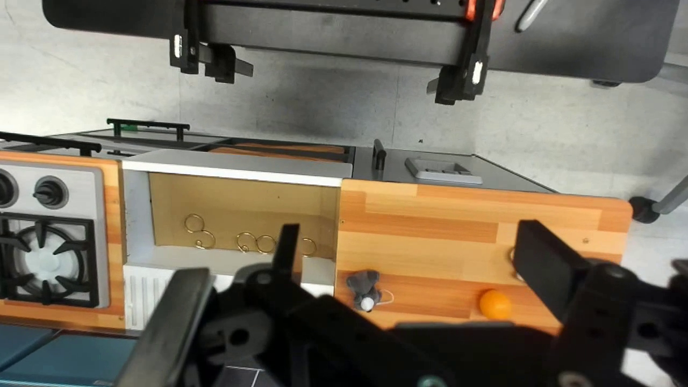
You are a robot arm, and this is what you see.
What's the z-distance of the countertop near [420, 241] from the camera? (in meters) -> The camera is 0.579 m from the countertop near [420, 241].
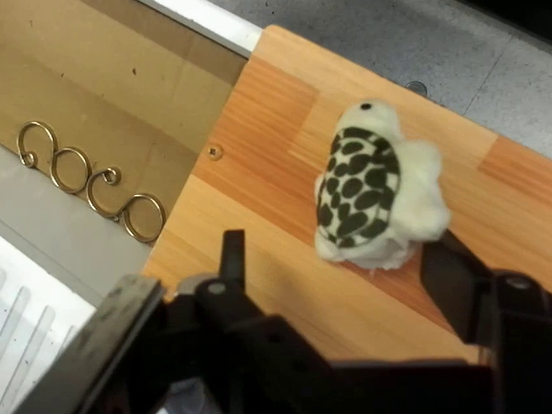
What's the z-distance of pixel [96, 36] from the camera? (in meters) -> The camera is 0.342 m from pixel [96, 36].
